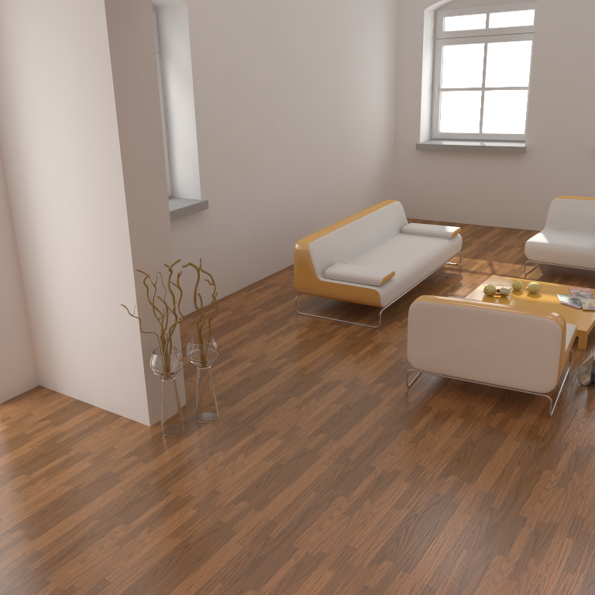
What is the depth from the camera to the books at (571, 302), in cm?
554.2
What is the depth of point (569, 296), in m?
5.647
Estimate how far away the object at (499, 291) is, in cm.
584.0
